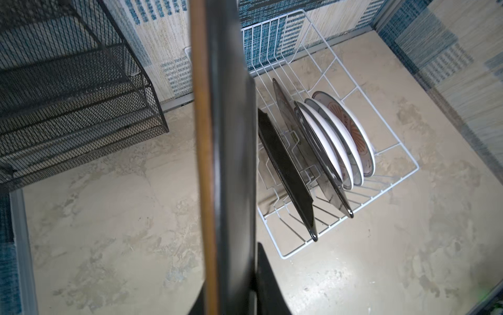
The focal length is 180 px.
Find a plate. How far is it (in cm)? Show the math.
Location: (329, 101)
Endpoints: (324, 92), (375, 168)
Size in the image = sqrt((375 - 324)^2 + (168 - 92)^2) = 92 px
Real size ≈ 15.3 cm
Distance from the camera = focal length * real size / size in the image = 180 * 15.3 / 92 = 29.9 cm
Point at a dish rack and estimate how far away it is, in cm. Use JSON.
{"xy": [287, 48], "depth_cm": 54.1}
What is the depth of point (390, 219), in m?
0.44
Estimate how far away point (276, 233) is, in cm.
40.4
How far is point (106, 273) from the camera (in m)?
0.36
